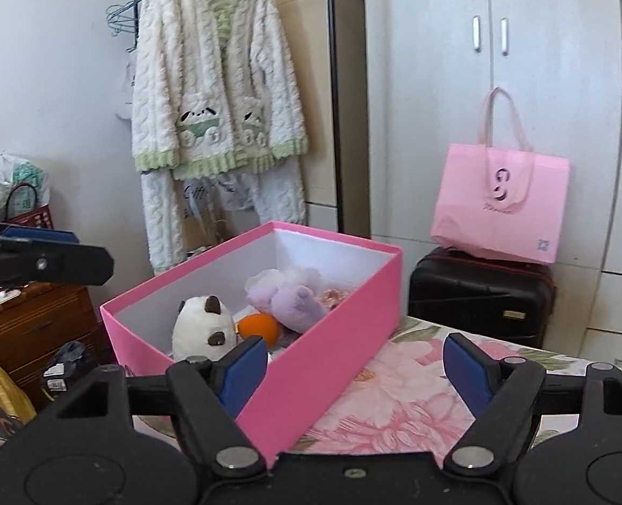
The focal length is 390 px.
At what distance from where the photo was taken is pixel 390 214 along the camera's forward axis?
1.167 meters

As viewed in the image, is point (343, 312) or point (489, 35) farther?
point (489, 35)

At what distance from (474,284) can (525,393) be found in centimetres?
85.9

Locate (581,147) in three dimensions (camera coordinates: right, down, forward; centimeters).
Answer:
(66.5, -26.5, 79.6)

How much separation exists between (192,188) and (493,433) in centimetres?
168.9

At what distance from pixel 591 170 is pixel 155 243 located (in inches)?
47.99

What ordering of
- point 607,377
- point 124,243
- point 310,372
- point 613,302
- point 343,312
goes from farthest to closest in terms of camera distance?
1. point 124,243
2. point 613,302
3. point 343,312
4. point 310,372
5. point 607,377

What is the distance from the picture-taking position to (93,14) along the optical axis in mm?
1193

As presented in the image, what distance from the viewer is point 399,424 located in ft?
1.143

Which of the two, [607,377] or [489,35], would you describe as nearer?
[607,377]

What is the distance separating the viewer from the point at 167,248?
113.2 cm

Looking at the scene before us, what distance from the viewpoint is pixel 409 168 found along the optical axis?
1.079 m

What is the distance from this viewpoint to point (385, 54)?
0.991 m

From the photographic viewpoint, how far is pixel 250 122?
3.808ft

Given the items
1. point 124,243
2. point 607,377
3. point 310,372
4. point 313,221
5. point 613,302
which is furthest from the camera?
point 124,243

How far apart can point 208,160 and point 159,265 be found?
1.139 feet

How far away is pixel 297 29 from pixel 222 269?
3.459 ft

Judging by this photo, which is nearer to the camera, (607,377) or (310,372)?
(607,377)

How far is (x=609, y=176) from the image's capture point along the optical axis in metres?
0.778

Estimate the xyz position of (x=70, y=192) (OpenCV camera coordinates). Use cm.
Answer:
(-96.0, -23.5, 136.0)

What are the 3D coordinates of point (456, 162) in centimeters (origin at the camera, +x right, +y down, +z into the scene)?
(35.9, -22.6, 92.8)

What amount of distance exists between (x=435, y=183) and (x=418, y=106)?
0.717 ft

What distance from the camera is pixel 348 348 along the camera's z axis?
38.7cm
